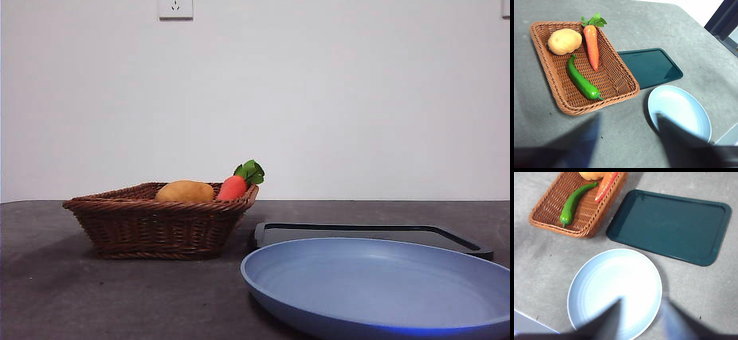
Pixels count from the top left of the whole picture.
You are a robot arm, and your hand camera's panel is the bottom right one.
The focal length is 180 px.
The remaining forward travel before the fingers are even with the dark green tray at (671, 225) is 31.5 cm.
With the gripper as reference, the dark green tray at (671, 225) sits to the right.
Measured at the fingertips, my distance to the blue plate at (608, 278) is 28.3 cm.
